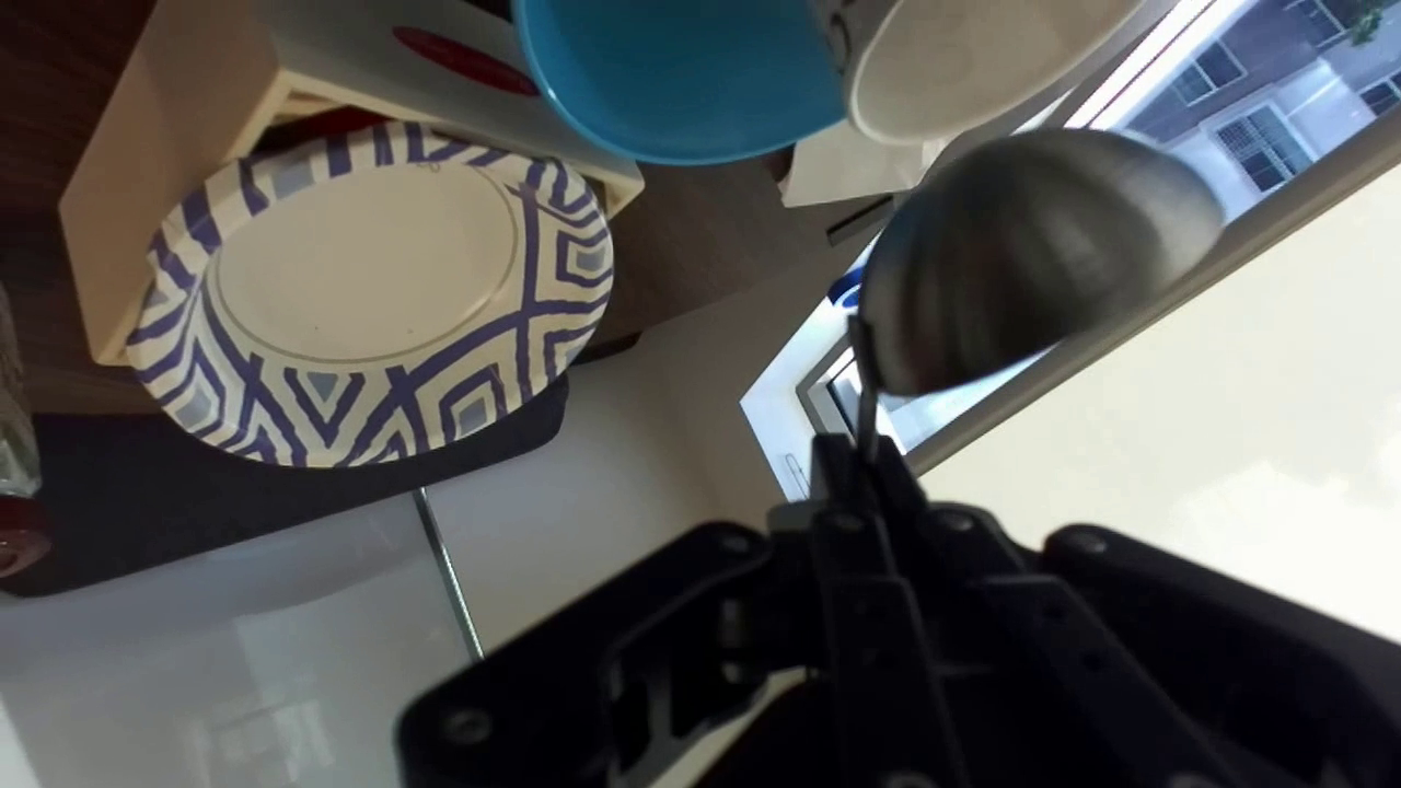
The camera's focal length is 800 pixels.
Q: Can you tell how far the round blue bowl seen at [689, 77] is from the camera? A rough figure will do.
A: 11 inches
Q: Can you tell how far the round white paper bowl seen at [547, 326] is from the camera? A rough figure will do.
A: 12 inches
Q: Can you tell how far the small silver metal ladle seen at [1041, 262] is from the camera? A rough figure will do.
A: 5 inches
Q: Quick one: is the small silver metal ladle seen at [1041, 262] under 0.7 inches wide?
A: No
